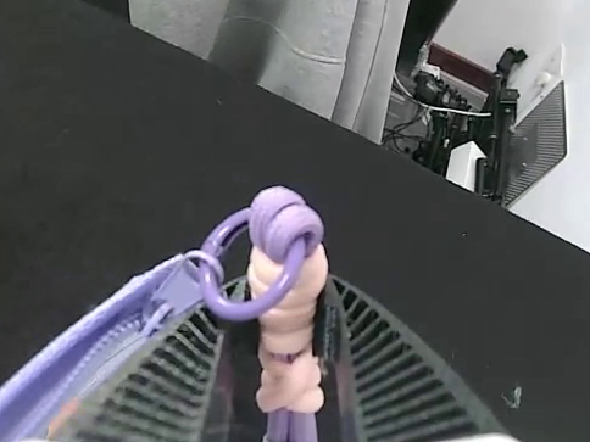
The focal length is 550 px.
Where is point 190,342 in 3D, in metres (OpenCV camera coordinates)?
(-0.020, 0.023, 0.109)

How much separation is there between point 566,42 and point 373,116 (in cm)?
80.9

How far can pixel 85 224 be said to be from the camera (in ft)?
1.24

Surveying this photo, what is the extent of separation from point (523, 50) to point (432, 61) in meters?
0.29

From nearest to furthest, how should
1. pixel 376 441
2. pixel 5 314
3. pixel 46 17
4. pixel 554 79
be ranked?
pixel 376 441
pixel 5 314
pixel 46 17
pixel 554 79

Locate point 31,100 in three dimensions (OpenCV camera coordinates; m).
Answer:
(-0.195, -0.090, 0.417)

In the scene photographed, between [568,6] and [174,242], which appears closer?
[174,242]

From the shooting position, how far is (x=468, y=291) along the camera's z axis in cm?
43.1

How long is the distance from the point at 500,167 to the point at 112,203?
3.712 ft

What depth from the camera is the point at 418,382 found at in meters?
0.10

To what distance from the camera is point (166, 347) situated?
106mm

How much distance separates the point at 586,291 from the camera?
46.4 cm

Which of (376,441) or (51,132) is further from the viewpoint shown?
(51,132)

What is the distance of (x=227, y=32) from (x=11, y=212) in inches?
17.52

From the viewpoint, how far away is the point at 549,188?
1.15 meters

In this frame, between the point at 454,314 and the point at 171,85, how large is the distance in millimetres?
291

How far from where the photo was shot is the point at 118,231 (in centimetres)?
38.1

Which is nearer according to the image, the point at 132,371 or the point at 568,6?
the point at 132,371

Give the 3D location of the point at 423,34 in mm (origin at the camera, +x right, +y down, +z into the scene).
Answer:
(423, -614, 1779)

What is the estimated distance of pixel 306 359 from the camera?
0.14 metres

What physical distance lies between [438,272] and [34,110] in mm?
327

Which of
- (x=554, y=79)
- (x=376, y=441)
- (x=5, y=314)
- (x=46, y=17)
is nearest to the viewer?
(x=376, y=441)

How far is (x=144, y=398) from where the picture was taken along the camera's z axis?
94 mm
